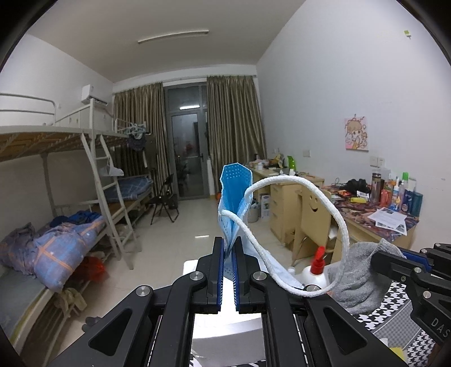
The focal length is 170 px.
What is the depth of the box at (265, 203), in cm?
266.3
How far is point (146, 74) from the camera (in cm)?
292.7
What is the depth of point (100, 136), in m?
1.486
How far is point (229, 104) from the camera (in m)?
3.352
